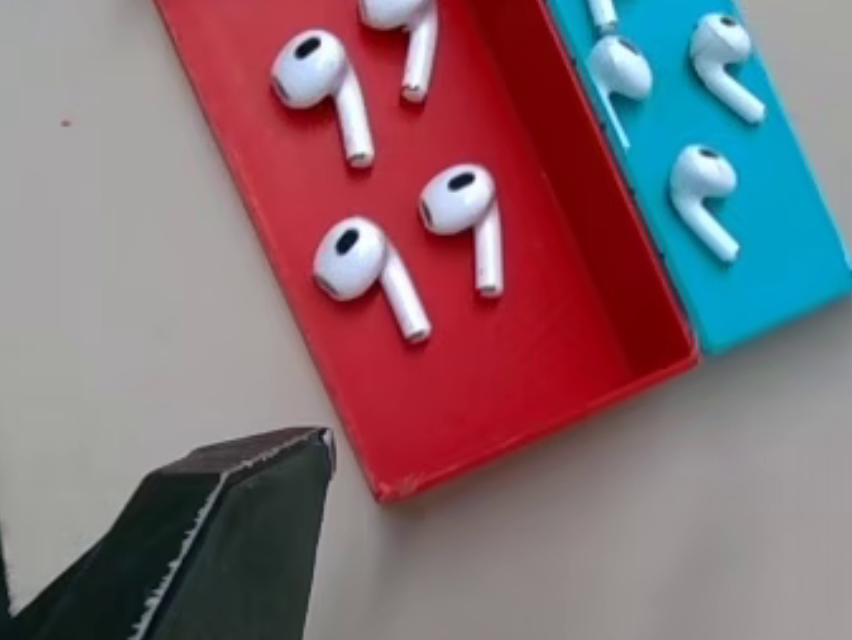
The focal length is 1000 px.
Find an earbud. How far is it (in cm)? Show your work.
Pixel: (352, 259)
Edges: (326, 234), (426, 334)
Size in pixels = √((426 − 326)² + (334 − 234)²) = 141 px
Real size ≈ 3.1 cm
Distance from the camera = focal length × real size / size in pixels = 1000 × 3.1 / 141 = 22.0 cm
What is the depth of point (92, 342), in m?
0.209
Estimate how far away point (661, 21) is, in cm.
26.9
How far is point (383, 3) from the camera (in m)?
0.231
